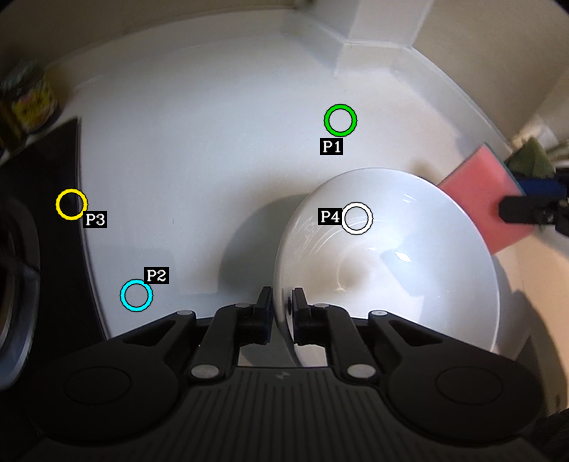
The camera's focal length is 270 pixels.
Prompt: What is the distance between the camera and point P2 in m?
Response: It's 0.164 m away.

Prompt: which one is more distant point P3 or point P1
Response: Point P1 is the farther one.

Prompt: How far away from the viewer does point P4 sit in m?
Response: 0.179 m.

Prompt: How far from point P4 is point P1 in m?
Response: Around 0.150 m.

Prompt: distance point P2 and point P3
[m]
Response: approx 0.104 m

